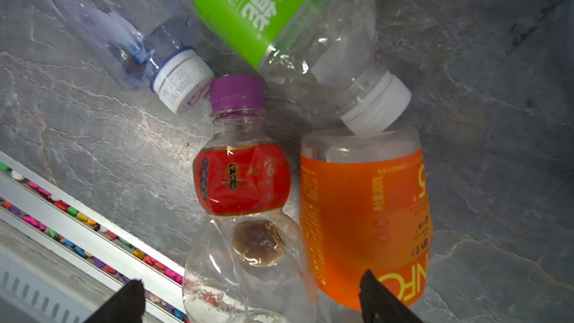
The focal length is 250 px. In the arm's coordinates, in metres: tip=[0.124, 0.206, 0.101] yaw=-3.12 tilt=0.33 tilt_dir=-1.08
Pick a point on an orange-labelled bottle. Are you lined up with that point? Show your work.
Orange-labelled bottle: pixel (364, 214)
Going straight down, the gripper lands at: (258, 249)
Error right in the picture: about 0.050 m
Error up in the picture: about 0.019 m
Picture right, in the arm's axes = (cos(yaw), sin(yaw)) = (cos(-3.12), sin(-3.12)) = (-1.000, -0.022)
Picture up, in the arm's axes = (-sin(yaw), cos(yaw)) = (0.022, -1.000)
Move = error right * picture right + error up * picture up = 0.050 * (-1.000, -0.022) + 0.019 * (0.022, -1.000) = (-0.050, -0.020) m
Goal = tip + move = (0.124, 0.206) + (-0.050, -0.020) = (0.074, 0.186) m
Length of the move = sqrt((-0.050)^2 + (-0.020)^2) = 0.054 m
Lined up (within 0.02 m)? 0.054 >= 0.02, so no
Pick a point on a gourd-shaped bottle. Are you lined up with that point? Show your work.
Gourd-shaped bottle: pixel (243, 221)
Going straight down, the gripper lands at: (258, 249)
Error right in the picture: about -0.008 m
Error up in the picture: about 0.011 m
Picture right, in the arm's axes = (cos(yaw), sin(yaw)) = (cos(-3.12), sin(-3.12)) = (-1.000, -0.022)
Picture up, in the arm's axes = (-sin(yaw), cos(yaw)) = (0.022, -1.000)
Move = error right * picture right + error up * picture up = -0.008 * (-1.000, -0.022) + 0.011 * (0.022, -1.000) = (0.008, -0.011) m
Goal = tip + move = (0.124, 0.206) + (0.008, -0.011) = (0.132, 0.195) m
Length of the move = sqrt(0.008^2 + (-0.011)^2) = 0.014 m
Lined up (within 0.02 m)? 0.014 < 0.02, so yes
